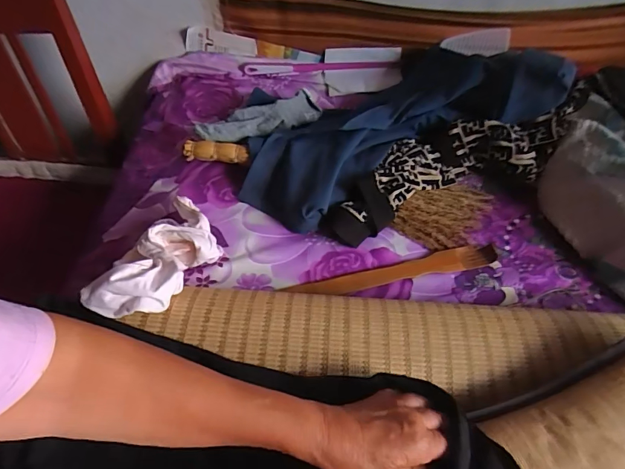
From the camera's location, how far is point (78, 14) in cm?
81.5

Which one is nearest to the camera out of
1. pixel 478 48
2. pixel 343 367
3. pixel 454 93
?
pixel 343 367

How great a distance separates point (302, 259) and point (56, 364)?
1.175 ft

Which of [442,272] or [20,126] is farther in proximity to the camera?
[20,126]

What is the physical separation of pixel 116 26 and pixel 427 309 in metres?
0.82

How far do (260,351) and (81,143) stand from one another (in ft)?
2.18

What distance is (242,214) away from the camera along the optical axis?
2.022 ft

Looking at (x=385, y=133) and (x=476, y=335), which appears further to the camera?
(x=385, y=133)

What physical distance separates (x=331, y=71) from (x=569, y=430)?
72.8cm

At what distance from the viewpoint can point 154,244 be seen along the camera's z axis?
0.51 meters

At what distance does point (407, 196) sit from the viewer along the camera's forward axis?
2.012 feet

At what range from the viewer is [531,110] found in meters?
0.63

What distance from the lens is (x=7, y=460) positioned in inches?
15.61

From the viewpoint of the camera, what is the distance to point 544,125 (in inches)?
25.10

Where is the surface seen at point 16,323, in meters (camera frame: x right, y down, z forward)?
(-0.168, 0.050, 0.231)

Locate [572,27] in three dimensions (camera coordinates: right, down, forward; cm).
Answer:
(49.7, -39.5, 78.1)

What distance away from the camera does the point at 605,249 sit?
0.57 m

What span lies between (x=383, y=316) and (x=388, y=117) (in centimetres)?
36.1

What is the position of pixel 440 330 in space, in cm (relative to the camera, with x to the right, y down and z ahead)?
(14.2, 10.7, 45.4)

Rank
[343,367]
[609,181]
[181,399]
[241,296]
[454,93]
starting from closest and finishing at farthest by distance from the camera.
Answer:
[181,399], [343,367], [241,296], [609,181], [454,93]

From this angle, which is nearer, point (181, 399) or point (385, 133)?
point (181, 399)

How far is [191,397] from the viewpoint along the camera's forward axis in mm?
281

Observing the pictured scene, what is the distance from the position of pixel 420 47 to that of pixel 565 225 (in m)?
0.44
